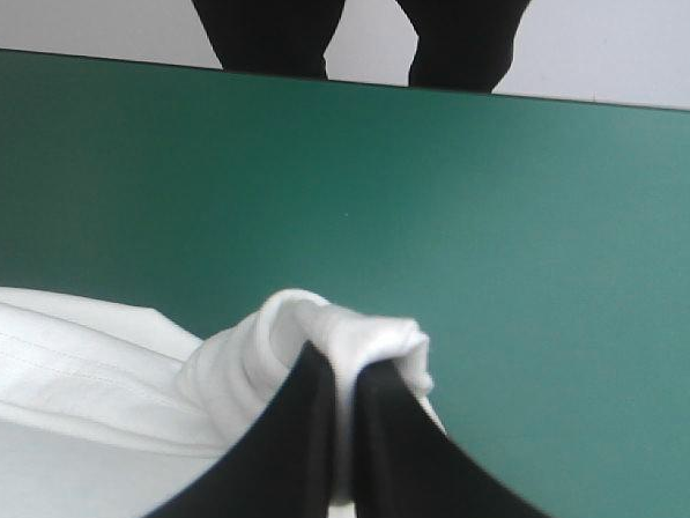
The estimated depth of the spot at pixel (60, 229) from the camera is 33.4 cm.
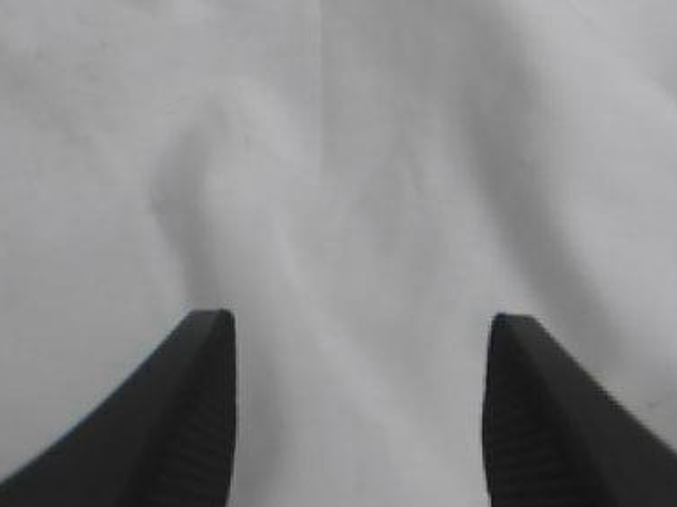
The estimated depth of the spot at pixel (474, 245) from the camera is 23.6 cm.
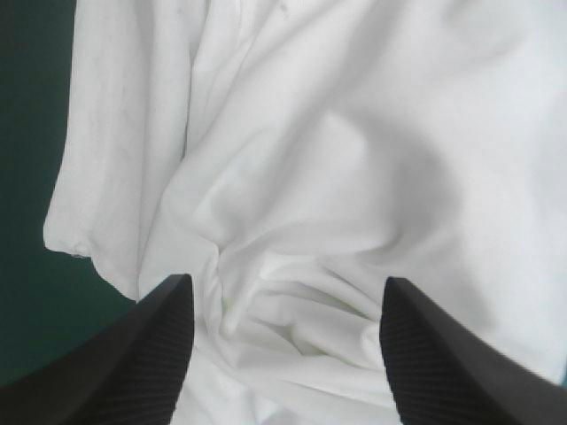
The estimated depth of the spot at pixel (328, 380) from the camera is 19.7 cm.
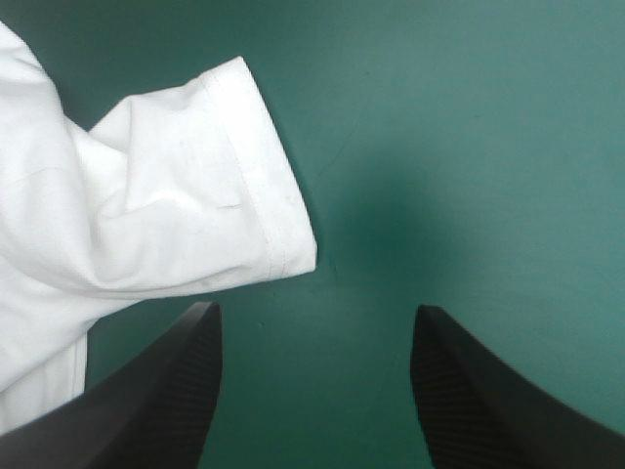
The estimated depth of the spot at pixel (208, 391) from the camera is 10.9 cm.
